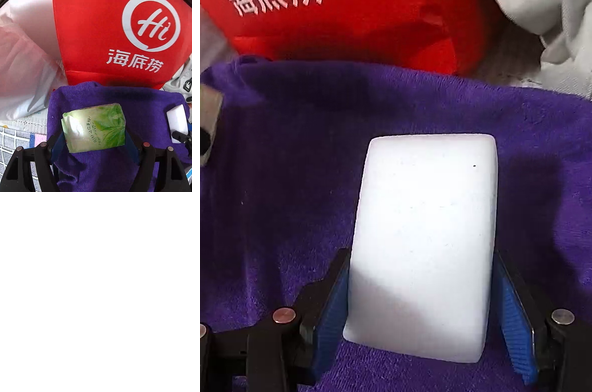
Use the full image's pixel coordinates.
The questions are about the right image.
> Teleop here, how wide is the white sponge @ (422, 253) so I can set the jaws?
2 inches
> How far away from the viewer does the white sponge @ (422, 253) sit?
4 inches
